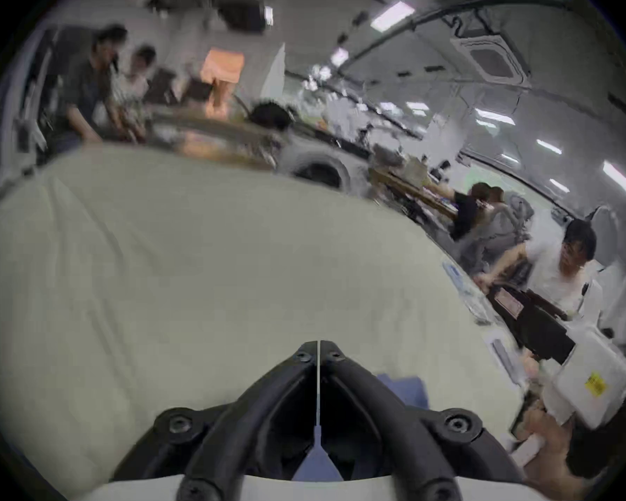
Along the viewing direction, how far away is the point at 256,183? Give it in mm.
Roughly 682 millimetres
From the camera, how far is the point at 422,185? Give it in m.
Roughly 1.400 metres
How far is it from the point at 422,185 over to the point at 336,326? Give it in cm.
Roughly 153.3 centimetres
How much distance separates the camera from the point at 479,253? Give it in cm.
Roughly 102.3 centimetres
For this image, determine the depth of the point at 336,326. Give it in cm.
Roughly 29.9 centimetres
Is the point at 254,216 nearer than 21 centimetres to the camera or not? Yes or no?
No
